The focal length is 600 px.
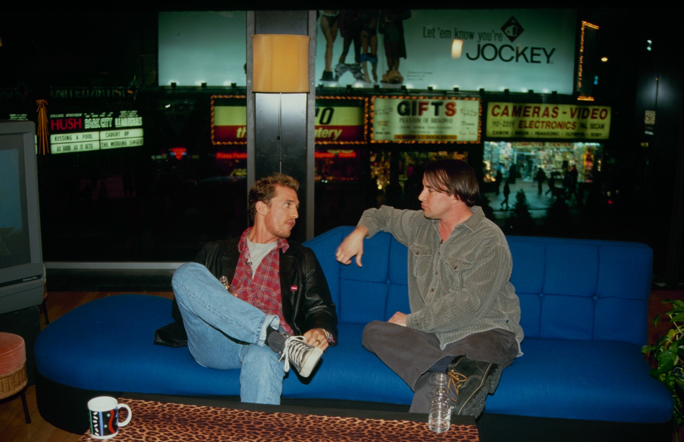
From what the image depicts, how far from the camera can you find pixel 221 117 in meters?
4.96

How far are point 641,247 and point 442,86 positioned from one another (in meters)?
2.56

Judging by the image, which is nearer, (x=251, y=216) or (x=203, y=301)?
(x=203, y=301)

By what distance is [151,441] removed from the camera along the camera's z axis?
1.73 m

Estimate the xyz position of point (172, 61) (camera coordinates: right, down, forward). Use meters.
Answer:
(-1.37, -1.29, 4.85)

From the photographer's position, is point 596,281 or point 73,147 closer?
point 596,281

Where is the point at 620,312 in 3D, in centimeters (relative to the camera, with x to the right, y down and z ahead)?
(126, 41, 272)

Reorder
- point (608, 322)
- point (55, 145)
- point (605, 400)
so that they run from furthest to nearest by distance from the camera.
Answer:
point (55, 145) → point (608, 322) → point (605, 400)

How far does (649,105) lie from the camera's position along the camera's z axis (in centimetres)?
500

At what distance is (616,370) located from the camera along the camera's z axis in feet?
7.87

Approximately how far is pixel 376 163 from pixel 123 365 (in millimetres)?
3092

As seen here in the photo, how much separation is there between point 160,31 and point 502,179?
311cm

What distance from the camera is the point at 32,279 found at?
2.96 m

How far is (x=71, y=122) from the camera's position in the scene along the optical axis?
4.94 metres

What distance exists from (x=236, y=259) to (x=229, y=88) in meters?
2.58

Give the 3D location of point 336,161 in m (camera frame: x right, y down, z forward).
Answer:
(-0.05, -0.50, 5.00)

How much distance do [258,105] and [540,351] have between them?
286cm

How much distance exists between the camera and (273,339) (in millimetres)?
2213

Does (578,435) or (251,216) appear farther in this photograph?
(251,216)

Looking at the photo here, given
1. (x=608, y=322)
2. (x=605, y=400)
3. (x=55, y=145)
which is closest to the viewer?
(x=605, y=400)

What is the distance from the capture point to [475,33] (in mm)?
4840

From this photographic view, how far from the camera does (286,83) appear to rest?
390 centimetres

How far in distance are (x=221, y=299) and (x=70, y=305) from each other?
2685 millimetres
